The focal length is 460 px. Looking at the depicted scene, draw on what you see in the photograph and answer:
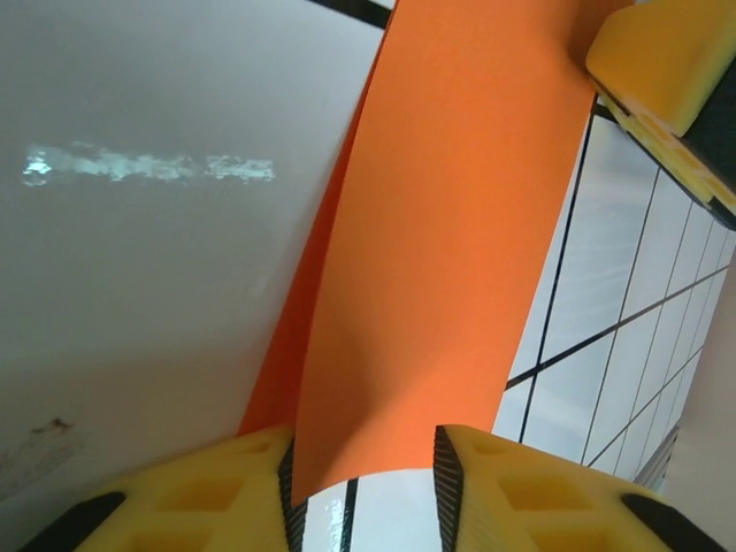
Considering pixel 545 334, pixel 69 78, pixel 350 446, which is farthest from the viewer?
pixel 545 334

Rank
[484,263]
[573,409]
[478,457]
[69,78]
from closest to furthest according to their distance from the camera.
[69,78] < [478,457] < [484,263] < [573,409]

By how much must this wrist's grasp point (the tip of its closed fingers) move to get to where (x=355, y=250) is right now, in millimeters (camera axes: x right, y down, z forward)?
(-3, -40, 1)

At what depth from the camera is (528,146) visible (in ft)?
0.42

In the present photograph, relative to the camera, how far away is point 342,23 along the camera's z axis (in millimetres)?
79

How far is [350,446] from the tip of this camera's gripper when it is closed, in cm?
1.6

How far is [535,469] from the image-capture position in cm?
7.1

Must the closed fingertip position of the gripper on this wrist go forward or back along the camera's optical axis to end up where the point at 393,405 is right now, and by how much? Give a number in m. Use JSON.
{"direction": "forward", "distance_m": 0.022}

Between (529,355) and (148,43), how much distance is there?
0.16 meters

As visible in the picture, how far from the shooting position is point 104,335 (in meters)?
0.07

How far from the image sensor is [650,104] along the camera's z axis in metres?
0.11

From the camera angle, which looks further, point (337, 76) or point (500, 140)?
point (500, 140)

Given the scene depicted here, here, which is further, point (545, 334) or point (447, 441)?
point (545, 334)

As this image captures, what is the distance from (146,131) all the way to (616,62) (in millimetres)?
116

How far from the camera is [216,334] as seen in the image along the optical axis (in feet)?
0.25

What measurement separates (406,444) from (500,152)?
83mm

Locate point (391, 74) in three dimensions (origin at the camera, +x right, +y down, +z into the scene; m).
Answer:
(0.005, -0.040, 0.089)

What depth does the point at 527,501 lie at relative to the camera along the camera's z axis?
2.80 inches

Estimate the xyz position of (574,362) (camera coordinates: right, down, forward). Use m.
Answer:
(0.099, 0.040, 0.216)

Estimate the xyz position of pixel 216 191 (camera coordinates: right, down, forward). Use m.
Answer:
(-0.023, -0.014, 0.071)

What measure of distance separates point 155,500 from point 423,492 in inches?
3.93

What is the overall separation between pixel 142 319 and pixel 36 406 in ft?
0.06

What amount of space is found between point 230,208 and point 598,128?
0.15 meters

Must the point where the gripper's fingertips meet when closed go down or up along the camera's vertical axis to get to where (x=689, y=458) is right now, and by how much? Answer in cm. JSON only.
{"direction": "down", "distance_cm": 20.3}

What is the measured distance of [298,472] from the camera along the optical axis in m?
0.09

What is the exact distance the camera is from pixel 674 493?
2.010 ft

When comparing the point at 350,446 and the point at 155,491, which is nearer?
the point at 155,491
